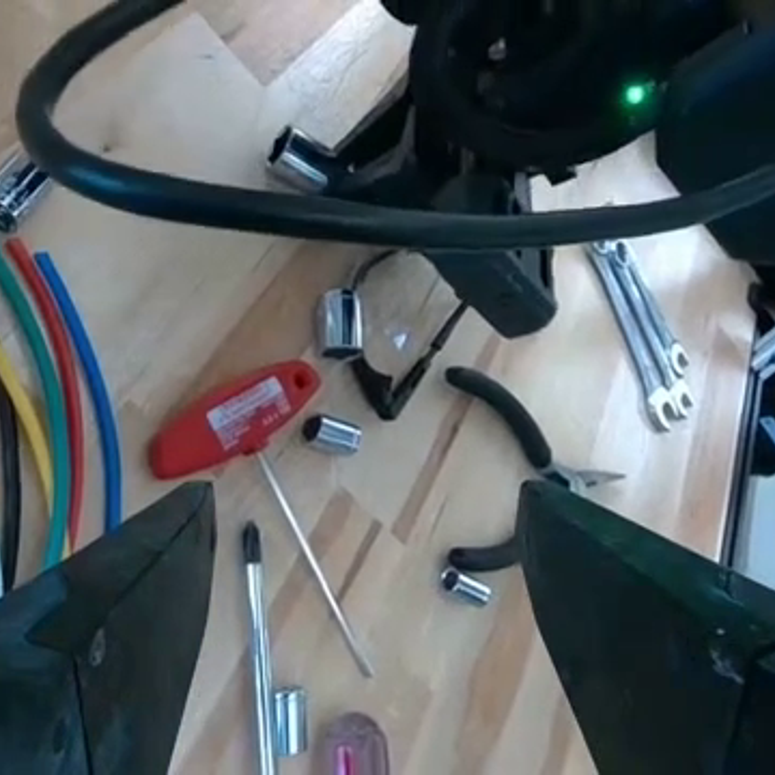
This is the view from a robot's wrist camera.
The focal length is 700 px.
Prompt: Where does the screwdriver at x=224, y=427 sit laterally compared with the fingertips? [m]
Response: 0.041 meters to the left

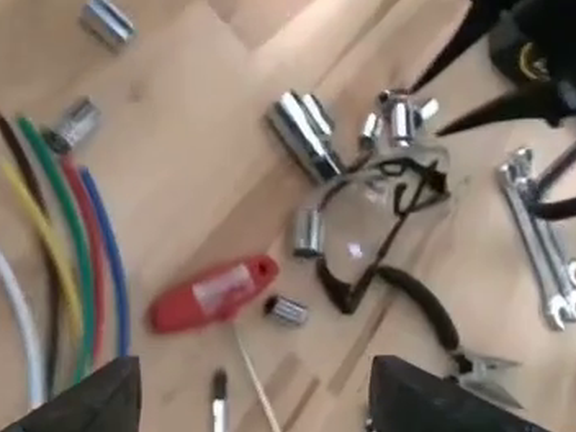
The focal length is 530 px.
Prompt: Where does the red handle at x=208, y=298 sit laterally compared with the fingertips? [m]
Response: 0.014 meters to the left

